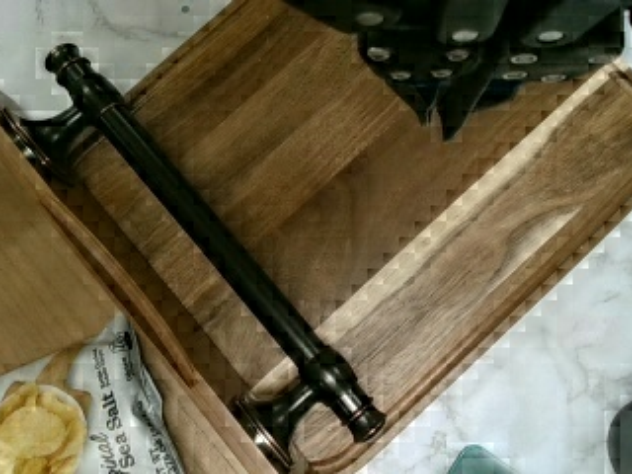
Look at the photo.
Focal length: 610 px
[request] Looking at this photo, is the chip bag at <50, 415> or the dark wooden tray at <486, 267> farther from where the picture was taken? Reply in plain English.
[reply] The dark wooden tray.
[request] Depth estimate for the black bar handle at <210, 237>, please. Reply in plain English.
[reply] Somewhere near 37.1 cm.
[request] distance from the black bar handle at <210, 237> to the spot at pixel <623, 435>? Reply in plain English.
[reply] They're about 30.9 cm apart.
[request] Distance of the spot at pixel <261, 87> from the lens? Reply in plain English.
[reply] The spot at pixel <261, 87> sits about 45.7 cm away.
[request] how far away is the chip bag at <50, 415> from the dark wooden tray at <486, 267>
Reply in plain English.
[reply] I get 30.1 cm.
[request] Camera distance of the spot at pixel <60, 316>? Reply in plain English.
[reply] Roughly 42.0 cm from the viewpoint.
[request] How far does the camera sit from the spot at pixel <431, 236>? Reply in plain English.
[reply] The camera is 44.0 cm from the spot at pixel <431, 236>.
